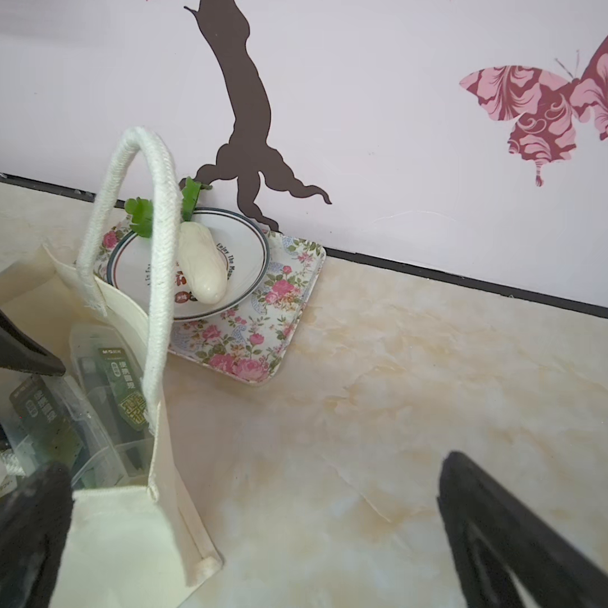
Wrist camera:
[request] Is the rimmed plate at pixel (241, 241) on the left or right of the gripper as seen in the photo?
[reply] For alignment with the rimmed plate at pixel (241, 241), the direction of travel is left.
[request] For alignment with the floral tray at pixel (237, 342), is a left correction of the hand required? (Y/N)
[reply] Y
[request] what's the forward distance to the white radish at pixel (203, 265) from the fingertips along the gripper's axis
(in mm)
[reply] Along where the gripper points, the separation between its tips and the white radish at pixel (203, 265) is 321 mm.
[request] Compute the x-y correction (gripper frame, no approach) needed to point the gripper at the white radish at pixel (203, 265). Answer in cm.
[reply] The in-plane displacement from the gripper axis to the white radish at pixel (203, 265) amounts to 6.2 cm left and 10.3 cm down.
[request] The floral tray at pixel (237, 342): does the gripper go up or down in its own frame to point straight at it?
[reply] To aim directly at the floral tray at pixel (237, 342), the end effector must shift, in its own frame, down.
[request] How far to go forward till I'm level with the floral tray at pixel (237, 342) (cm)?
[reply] The forward distance from the fingertips along the gripper's pointing direction to the floral tray at pixel (237, 342) is 26.6 cm.
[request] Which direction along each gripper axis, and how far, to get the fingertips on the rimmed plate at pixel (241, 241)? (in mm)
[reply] The fingertips will meet the rimmed plate at pixel (241, 241) after a gripper-frame move of 23 mm left, 111 mm down and 402 mm forward.
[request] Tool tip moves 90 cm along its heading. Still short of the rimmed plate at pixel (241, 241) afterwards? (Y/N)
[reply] N
